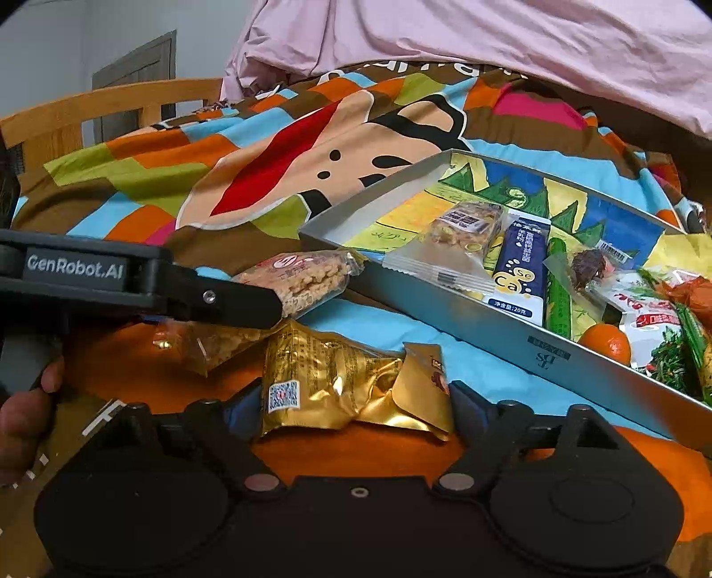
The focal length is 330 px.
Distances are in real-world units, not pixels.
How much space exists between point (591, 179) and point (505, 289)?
270mm

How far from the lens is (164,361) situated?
0.145 metres

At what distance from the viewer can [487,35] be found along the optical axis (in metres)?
0.422

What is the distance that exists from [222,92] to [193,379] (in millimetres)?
788

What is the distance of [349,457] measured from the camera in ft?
0.405

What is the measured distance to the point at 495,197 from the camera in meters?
0.329

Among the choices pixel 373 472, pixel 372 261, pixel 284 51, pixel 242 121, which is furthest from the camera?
pixel 284 51

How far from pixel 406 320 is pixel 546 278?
110mm

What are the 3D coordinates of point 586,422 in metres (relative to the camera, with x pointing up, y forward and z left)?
(-0.033, 0.074, -0.064)

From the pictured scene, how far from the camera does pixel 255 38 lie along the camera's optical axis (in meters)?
0.589

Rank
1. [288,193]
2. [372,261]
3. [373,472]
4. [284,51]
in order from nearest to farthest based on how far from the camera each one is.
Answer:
[373,472] < [372,261] < [288,193] < [284,51]

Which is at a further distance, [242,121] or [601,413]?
[242,121]

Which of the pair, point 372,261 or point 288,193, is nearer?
point 372,261

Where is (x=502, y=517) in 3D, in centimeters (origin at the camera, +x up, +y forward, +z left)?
(-3.5, 4.4, -2.4)

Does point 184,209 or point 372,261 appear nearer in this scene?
point 372,261

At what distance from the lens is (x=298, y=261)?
0.583 ft

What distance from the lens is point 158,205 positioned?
27.0 centimetres

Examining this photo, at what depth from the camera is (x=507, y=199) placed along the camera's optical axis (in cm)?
32.4

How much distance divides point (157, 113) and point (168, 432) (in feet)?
2.325

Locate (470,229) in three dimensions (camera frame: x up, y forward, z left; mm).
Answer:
(47, 189, -66)

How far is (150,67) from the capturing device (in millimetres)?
1016

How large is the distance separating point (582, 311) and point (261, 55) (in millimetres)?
791

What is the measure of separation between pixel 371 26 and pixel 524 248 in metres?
0.643
